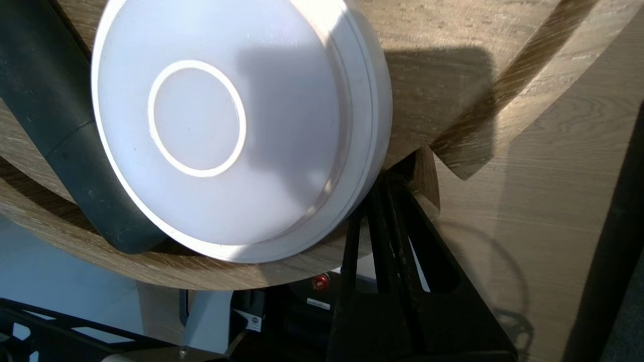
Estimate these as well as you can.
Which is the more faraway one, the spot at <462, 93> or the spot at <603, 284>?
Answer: the spot at <603, 284>
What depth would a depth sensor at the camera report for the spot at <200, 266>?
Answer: ~15.8cm
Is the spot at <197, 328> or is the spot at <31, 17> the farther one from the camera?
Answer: the spot at <197, 328>
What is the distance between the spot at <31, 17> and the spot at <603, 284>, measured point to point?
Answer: ~88.2cm
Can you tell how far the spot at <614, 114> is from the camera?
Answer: ~56.0cm
